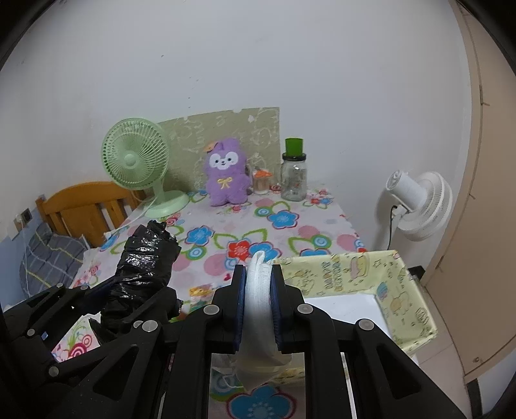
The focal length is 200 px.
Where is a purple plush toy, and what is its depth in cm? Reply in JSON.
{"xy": [227, 177], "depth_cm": 58.4}
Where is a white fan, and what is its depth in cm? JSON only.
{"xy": [419, 206], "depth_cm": 54.2}
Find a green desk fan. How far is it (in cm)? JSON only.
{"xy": [137, 164], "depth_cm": 45.1}
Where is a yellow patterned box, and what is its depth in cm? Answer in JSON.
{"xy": [397, 290], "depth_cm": 21.9}
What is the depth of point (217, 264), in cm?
40.0
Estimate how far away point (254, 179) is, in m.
0.632
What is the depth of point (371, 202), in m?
0.767
